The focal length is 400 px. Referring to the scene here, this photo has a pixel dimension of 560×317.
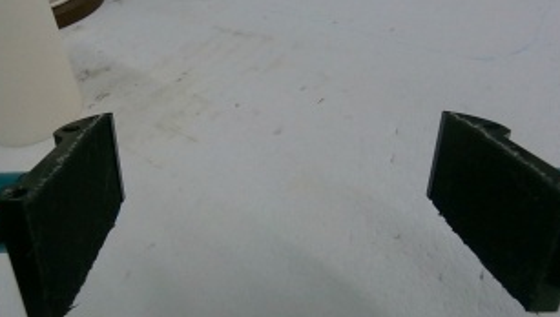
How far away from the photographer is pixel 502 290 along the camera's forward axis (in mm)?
135

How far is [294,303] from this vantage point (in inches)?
5.26

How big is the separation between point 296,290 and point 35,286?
90mm

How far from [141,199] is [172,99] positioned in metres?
0.071

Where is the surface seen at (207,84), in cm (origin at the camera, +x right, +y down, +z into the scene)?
(-4.2, -4.3, 22.5)

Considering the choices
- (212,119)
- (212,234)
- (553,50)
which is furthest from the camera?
(553,50)

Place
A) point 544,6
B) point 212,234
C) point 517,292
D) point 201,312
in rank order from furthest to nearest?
point 544,6
point 212,234
point 201,312
point 517,292

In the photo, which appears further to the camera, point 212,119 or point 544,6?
point 544,6

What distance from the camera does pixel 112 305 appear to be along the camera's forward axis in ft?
0.435

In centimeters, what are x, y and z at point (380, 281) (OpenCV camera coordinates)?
(3.4, 4.2, 13.9)

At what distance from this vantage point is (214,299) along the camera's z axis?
0.134 m

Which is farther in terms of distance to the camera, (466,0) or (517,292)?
(466,0)

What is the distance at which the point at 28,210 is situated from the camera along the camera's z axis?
62mm

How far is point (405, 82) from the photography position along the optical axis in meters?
0.220

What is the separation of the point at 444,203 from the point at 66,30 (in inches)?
11.69

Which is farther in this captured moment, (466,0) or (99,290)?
(466,0)

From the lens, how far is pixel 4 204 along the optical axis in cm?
6.1

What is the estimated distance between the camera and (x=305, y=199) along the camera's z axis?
0.542 feet

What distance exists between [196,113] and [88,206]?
0.128m

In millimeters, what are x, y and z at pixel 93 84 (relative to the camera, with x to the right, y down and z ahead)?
(-113, -45, 231)

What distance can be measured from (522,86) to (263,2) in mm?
181

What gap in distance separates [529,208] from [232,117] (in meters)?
0.147

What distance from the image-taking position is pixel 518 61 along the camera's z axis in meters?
0.228
